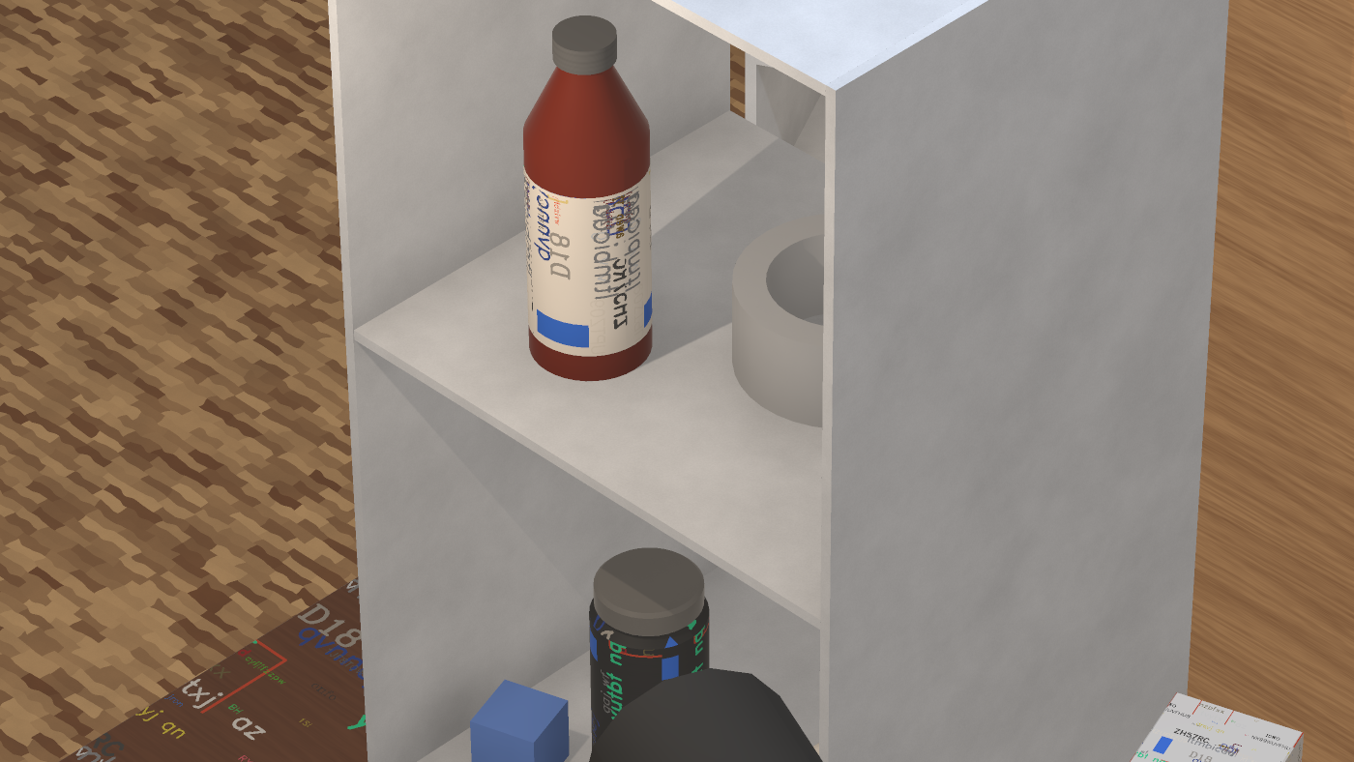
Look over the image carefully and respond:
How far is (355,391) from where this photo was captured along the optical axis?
283.8 cm

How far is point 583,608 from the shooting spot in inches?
120.45

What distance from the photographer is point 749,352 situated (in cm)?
275.6

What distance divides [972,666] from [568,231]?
0.915ft

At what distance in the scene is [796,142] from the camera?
4136 millimetres

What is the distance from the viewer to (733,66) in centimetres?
470.8

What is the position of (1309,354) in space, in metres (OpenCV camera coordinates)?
(0.353, -0.015, 3.257)

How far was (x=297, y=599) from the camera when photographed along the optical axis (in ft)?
13.710

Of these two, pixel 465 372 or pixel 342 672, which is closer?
pixel 465 372

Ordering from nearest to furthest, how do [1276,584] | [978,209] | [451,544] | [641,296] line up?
[978,209] < [641,296] < [451,544] < [1276,584]

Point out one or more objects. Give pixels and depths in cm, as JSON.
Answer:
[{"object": "jar", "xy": [644, 628], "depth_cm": 289.7}]

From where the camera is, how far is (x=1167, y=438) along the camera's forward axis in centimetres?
278.1

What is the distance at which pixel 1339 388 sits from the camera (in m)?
3.251

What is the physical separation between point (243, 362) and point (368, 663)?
147.5 cm

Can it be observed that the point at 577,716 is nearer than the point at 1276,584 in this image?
Yes

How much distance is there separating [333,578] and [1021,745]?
1.450 metres

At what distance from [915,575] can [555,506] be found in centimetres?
37.3

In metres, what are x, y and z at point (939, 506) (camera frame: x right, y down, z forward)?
(0.120, 0.057, 2.660)
